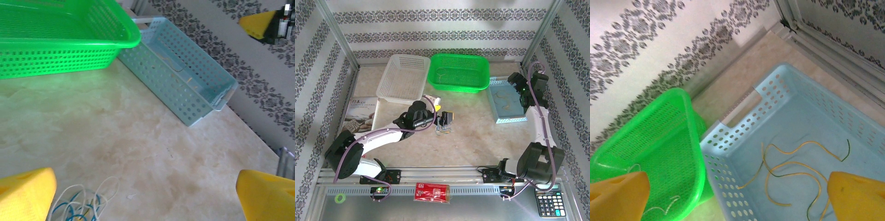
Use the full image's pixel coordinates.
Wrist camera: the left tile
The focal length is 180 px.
The camera depth at the tabletop seen at x=138, y=151 is 31.3 centimetres.
The estimated depth of the green basket seen at x=60, y=46 from the camera is 24.3 centimetres.
The distance from the point at x=184, y=110 to the green basket seen at x=60, y=46 is 26.5 centimetres.
Measured from the camera, the point at x=184, y=210 sits behind the point at x=104, y=204 by 4.6 centimetres.
